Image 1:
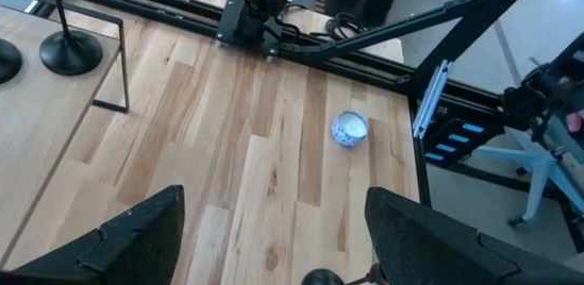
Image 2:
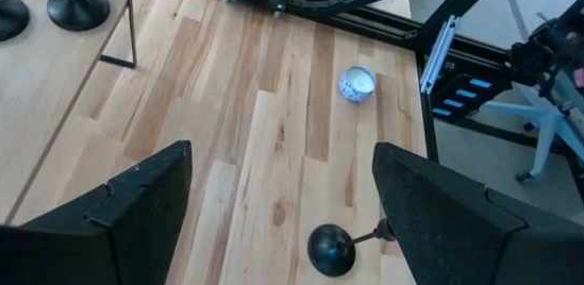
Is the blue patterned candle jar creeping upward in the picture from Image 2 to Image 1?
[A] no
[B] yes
A
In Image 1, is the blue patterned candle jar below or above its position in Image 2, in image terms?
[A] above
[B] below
B
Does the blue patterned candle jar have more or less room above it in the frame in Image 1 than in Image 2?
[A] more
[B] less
A
